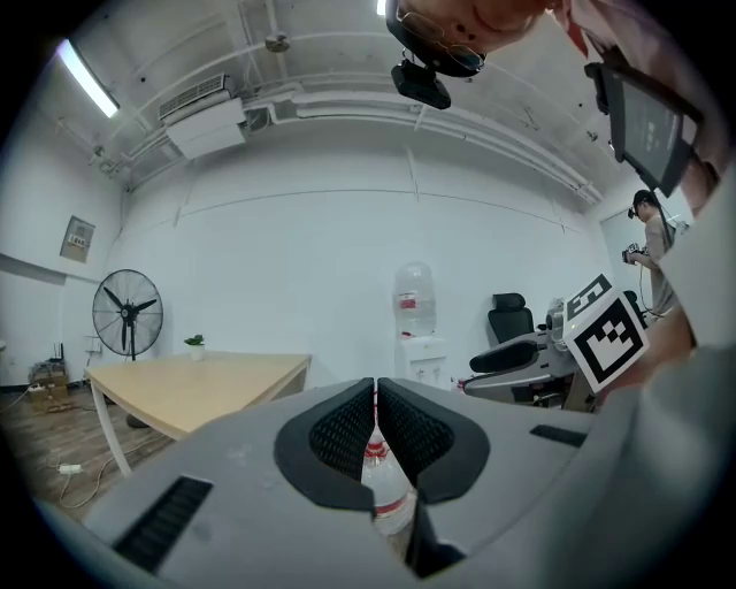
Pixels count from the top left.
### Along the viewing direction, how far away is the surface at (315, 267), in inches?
50.1

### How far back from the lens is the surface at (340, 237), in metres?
1.329

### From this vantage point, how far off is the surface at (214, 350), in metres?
1.092

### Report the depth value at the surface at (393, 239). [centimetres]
136.8

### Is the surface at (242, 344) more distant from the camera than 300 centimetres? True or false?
False

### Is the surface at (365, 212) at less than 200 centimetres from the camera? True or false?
True

